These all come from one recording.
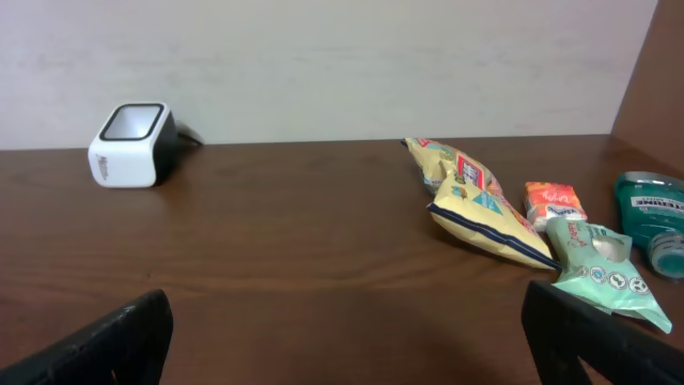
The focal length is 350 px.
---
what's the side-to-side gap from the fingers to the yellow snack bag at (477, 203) 12.7 centimetres to the right
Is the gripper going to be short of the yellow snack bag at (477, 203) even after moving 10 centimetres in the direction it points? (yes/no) Yes
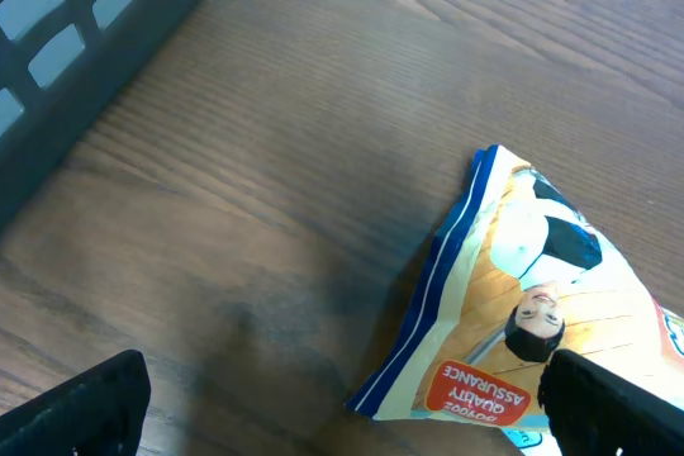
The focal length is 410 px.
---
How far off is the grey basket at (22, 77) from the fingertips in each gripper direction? 11.7 centimetres to the left, 5.7 centimetres up, 8.8 centimetres forward
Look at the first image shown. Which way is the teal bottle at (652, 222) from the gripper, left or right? Right
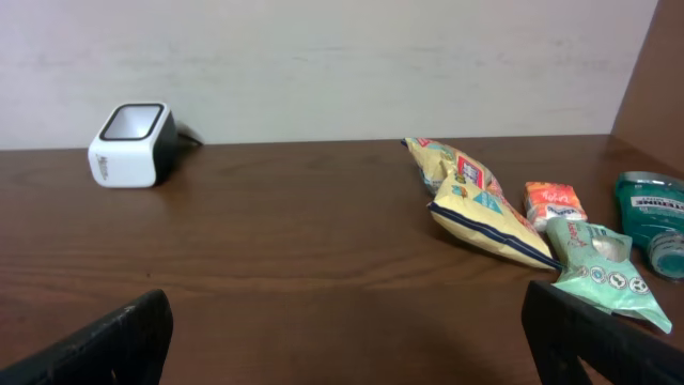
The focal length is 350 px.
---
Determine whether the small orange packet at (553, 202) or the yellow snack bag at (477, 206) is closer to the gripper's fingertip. The yellow snack bag
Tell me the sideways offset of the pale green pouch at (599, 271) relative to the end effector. 22.1 centimetres to the right
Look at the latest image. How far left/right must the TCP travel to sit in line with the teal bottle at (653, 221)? 32.0 centimetres to the right
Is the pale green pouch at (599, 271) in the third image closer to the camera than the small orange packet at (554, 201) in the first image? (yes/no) Yes
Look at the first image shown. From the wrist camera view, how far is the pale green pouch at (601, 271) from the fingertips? Approx. 30.0 centimetres
